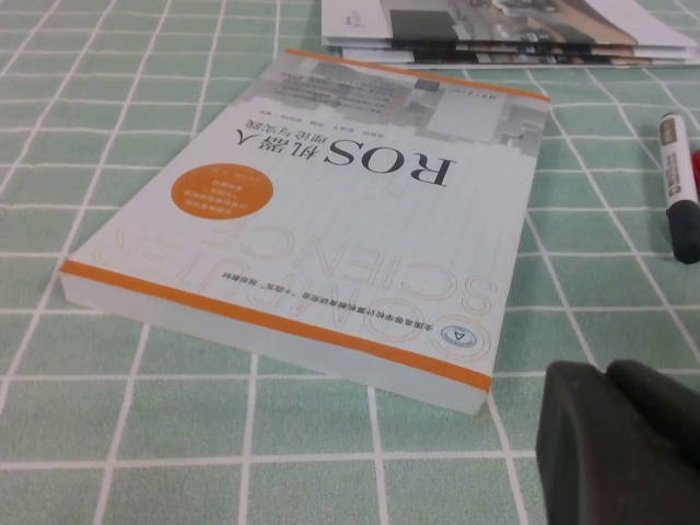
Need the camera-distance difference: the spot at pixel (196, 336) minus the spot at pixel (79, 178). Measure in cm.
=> -9.3 centimeters
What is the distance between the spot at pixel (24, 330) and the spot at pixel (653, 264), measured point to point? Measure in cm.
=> 30.5 centimeters
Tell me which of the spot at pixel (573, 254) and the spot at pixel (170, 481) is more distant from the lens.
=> the spot at pixel (573, 254)
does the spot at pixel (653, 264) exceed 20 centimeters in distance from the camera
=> yes
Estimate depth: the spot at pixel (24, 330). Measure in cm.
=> 29.2 centimeters
